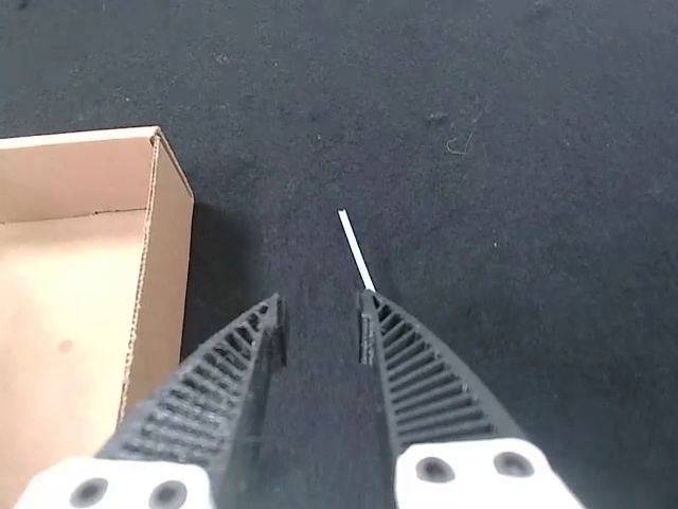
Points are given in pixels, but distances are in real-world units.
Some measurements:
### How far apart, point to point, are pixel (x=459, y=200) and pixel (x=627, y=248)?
7.8 centimeters

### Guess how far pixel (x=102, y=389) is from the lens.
20.3 centimeters

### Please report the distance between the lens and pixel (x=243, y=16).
32.5 centimeters

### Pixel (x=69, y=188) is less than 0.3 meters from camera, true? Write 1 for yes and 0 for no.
1

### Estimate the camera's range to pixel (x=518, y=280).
21.6 centimeters

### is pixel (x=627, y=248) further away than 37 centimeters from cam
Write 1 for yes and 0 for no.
0

